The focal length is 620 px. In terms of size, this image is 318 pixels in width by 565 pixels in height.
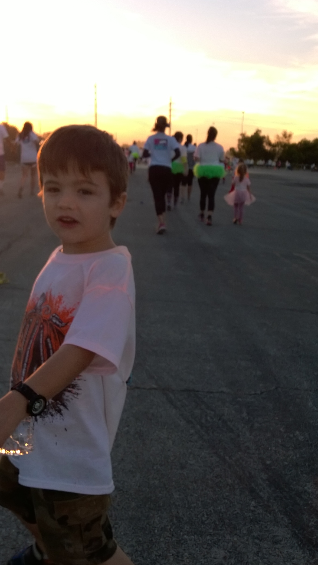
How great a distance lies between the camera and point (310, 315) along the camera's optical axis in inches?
240

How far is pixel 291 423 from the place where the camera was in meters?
3.65

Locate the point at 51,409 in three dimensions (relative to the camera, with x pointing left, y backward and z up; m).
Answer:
(0.31, -1.74, -0.36)

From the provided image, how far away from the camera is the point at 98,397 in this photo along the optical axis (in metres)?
1.75

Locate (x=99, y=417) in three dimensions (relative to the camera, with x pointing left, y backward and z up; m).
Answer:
(0.17, -1.76, -0.39)

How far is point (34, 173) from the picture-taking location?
21131 mm

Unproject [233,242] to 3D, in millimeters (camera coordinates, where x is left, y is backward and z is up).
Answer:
(-1278, -10618, 691)

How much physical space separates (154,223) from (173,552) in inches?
423

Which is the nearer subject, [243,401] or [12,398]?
[12,398]

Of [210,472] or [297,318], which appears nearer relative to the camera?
[210,472]

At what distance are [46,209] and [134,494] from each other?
1.59 metres

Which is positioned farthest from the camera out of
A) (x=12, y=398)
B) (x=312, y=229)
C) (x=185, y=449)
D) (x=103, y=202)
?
(x=312, y=229)

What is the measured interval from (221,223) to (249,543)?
11.3m

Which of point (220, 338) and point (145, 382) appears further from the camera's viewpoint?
point (220, 338)

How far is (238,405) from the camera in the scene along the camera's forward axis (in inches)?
152

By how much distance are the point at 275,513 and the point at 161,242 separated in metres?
7.52

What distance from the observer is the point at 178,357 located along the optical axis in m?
4.65

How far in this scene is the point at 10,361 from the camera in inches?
169

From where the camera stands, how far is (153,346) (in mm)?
4843

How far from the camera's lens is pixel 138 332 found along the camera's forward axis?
521cm

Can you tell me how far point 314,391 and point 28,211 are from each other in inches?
406

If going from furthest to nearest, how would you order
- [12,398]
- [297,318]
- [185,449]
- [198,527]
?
[297,318] > [185,449] > [198,527] > [12,398]

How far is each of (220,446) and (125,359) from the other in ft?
5.46
